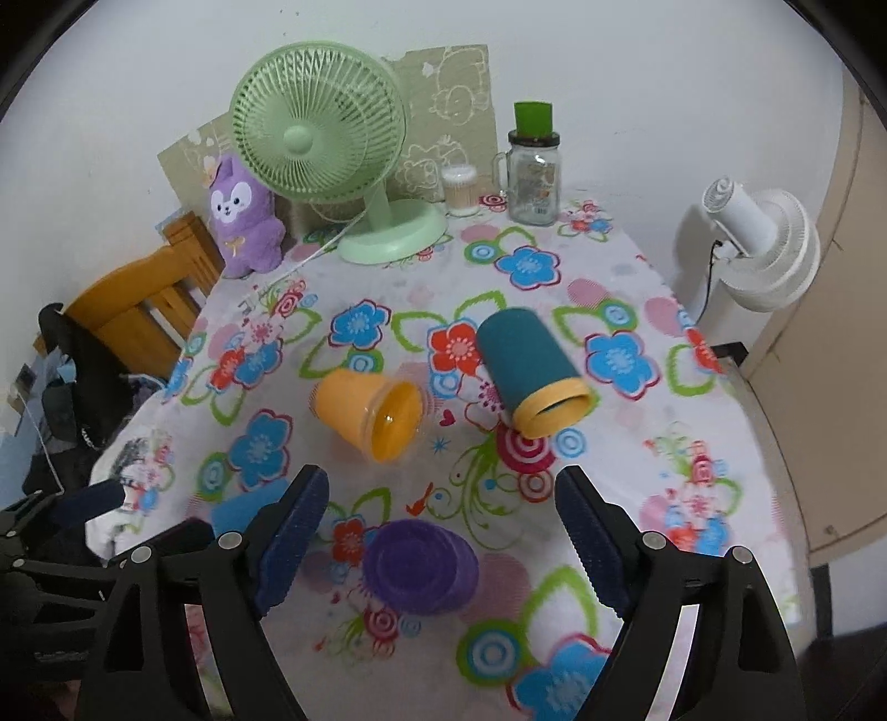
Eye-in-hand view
<question>Report the longest visible dimension of the orange cup at [346, 394].</question>
<answer>9.0 cm</answer>
<question>From this vantage point, how far off is the green fan at [319, 113]?</question>
<answer>24.3 cm</answer>
<question>Estimate how far from the lens the orange cup at [346, 394] is.</question>
<answer>25.5 cm</answer>
<question>What's the distance to the small jar at [460, 178] from the camera position?</question>
<answer>45.4 cm</answer>
